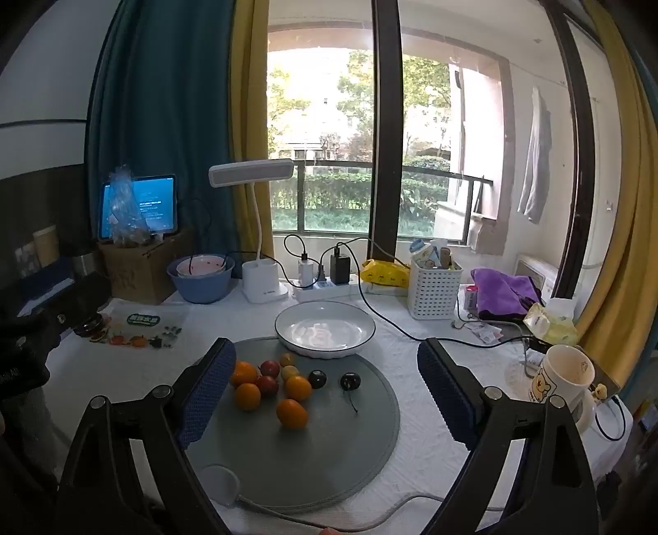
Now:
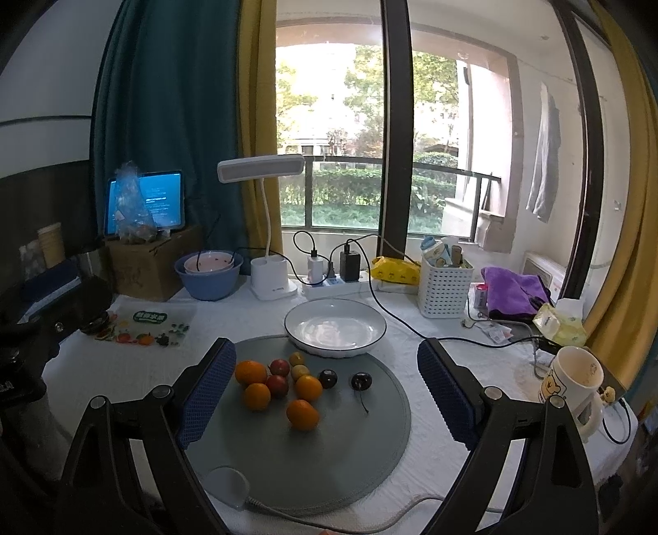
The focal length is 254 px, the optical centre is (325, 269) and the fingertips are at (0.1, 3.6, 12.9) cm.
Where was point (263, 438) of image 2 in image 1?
[255, 437]
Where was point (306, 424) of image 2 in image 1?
[296, 424]
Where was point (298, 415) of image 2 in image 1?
[288, 415]
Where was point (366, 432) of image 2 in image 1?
[356, 432]
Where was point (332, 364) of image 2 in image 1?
[321, 365]
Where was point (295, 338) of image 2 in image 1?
[286, 340]
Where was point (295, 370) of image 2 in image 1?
[284, 371]
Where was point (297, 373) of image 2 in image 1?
[287, 374]
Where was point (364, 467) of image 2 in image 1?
[353, 466]
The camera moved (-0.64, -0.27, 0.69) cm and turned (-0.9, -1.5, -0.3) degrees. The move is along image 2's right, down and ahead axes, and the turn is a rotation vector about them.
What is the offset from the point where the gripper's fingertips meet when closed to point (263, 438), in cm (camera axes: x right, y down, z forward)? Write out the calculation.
In image 1: (255, 437)
Lens distortion: too large to triangulate
Estimated depth ≈ 24.1 cm
Right of the camera ≈ -7.2 cm
Down from the camera ≈ 19.6 cm
From the fingertips = (right, down, depth) − fingertips = (-7.2, 19.6, 24.1) − (0.1, 3.6, 12.9) = (-7.3, 16.0, 11.2) cm
Between the fingers? no
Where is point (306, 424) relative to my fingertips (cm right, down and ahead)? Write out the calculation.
In image 1: (296, 424)
Lens distortion: too large to triangulate
Estimated depth ≈ 24.4 cm
Right of the camera ≈ -2.1 cm
Down from the camera ≈ 17.3 cm
From the fingertips = (right, down, depth) − fingertips = (-2.1, 17.3, 24.4) − (0.1, 3.6, 12.9) = (-2.2, 13.7, 11.5) cm
Between the fingers? no
